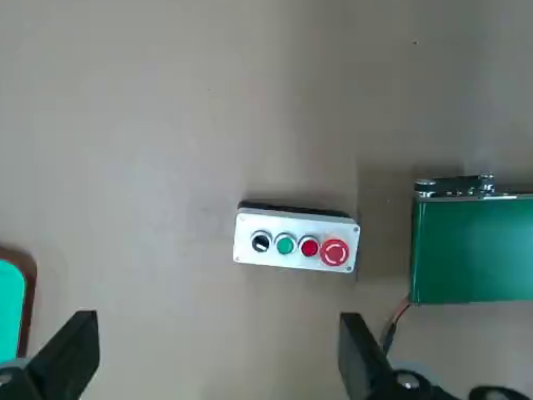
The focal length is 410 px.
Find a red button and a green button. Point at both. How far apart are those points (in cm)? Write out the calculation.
Red button: pixel (334, 253), depth ≈ 54.9 cm
Green button: pixel (285, 244), depth ≈ 55.5 cm
Gap across the image ≈ 6.6 cm
Depth gap = 55.5 - 54.9 = 0.6 cm
Distance = √(gap across the image² + depth gap²) = √(6.6² + 0.6²) = 6.6 cm
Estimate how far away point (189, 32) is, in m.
0.571
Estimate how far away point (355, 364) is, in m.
0.119
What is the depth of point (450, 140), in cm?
60.3
